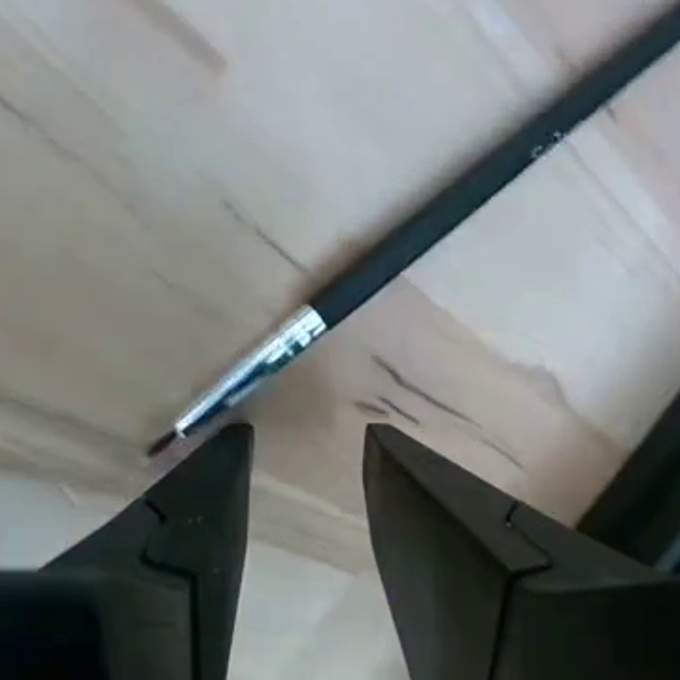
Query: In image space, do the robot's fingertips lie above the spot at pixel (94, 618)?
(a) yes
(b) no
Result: (a) yes
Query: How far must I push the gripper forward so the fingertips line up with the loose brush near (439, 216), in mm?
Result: 8 mm
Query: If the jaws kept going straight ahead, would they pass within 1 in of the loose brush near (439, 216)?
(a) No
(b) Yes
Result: (a) No
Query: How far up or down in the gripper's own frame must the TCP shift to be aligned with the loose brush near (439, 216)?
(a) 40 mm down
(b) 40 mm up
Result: (b) 40 mm up
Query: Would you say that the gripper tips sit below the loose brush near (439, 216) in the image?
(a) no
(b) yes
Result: (b) yes
